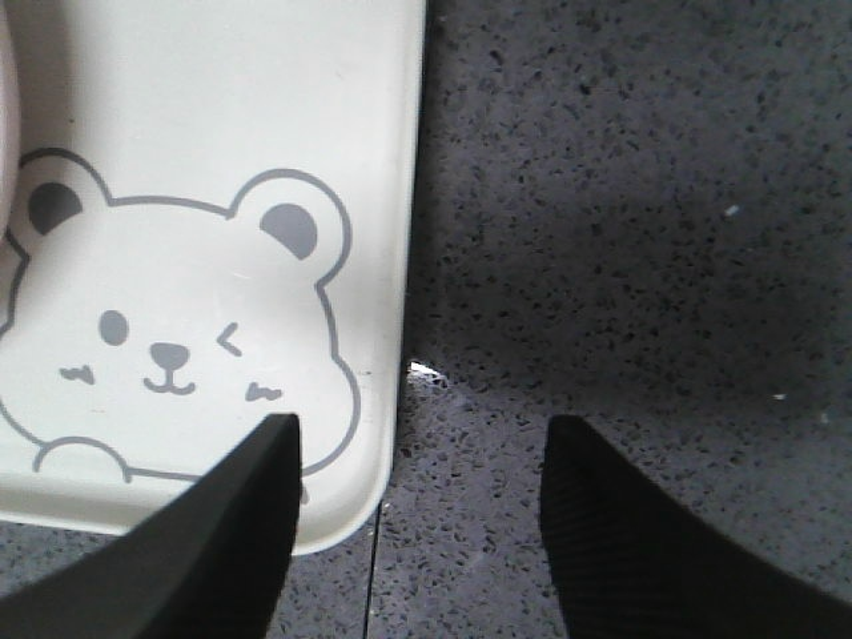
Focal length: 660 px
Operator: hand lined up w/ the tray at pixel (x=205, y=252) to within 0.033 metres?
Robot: no
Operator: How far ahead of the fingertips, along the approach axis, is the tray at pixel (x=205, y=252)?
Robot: 79 millimetres
